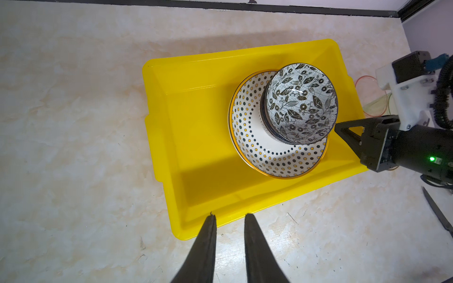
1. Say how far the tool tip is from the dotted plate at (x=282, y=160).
235 millimeters, roughly.
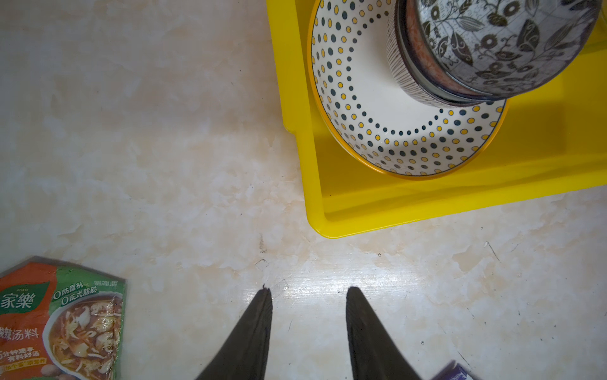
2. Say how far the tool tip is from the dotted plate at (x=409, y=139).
191 millimeters, roughly.
